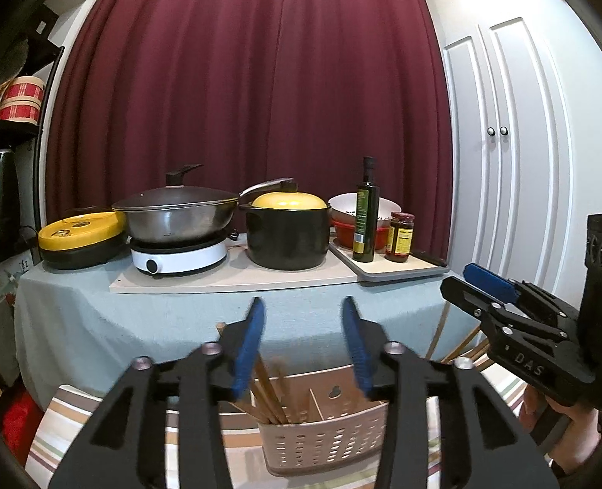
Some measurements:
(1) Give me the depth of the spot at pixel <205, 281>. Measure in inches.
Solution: roughly 19 in
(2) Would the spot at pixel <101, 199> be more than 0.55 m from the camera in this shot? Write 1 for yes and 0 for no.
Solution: 1
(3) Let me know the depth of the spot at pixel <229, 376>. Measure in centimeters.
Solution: roughly 7 cm
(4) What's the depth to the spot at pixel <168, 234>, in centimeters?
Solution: roughly 42 cm
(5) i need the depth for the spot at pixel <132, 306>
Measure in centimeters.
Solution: roughly 37 cm
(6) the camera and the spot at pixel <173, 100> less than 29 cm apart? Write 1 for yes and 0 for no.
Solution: 0
